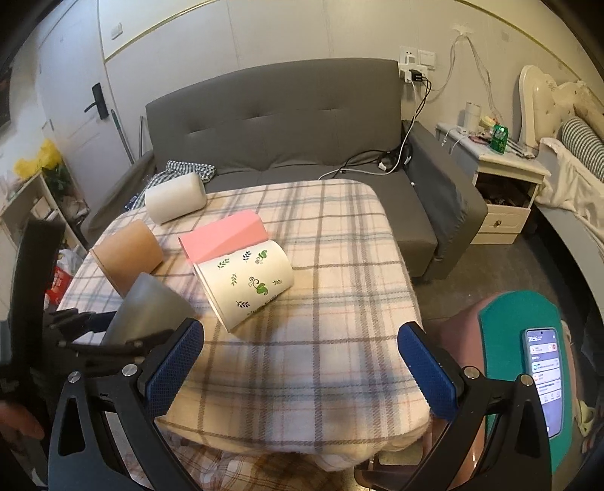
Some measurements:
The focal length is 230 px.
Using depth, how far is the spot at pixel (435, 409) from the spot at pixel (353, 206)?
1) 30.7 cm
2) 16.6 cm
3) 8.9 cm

1) 30.7 cm

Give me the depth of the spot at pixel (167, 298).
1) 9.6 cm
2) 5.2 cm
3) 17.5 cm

3) 17.5 cm

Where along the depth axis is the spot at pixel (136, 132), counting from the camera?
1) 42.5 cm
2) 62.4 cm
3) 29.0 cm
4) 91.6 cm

4) 91.6 cm

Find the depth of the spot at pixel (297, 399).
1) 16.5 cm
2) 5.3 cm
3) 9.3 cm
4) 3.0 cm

1) 16.5 cm

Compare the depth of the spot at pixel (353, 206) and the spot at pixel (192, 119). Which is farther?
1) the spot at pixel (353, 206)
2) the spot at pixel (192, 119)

2) the spot at pixel (192, 119)

